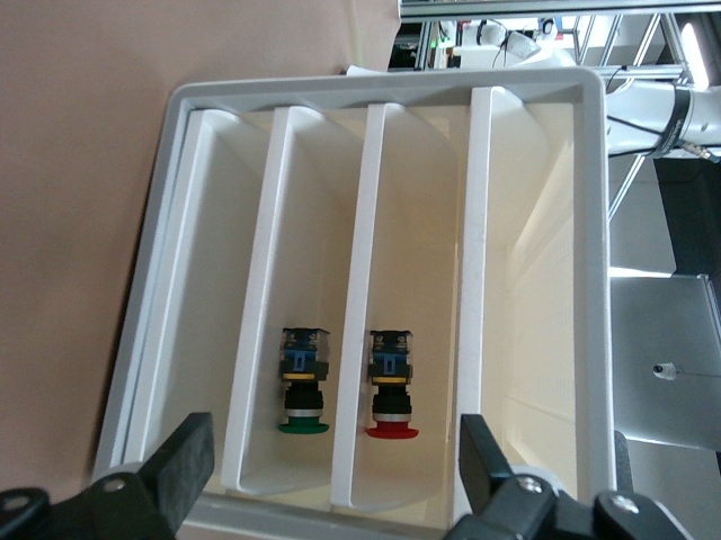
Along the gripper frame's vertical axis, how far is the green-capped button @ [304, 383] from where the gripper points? Down by 3.1 cm
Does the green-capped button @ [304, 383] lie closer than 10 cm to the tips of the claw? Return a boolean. False
